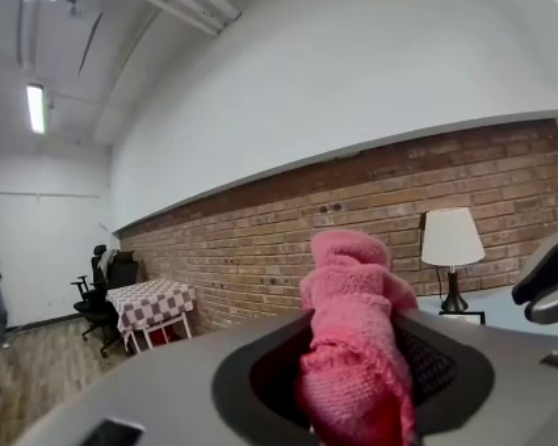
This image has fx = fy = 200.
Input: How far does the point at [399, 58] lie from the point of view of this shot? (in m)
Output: 0.521
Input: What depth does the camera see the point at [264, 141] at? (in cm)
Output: 94.1
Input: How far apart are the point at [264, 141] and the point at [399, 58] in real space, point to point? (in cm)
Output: 70.3
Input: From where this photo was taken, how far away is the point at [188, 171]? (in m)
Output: 1.390
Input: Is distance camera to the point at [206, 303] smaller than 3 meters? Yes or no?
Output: Yes.
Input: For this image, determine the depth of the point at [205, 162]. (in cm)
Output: 125.3
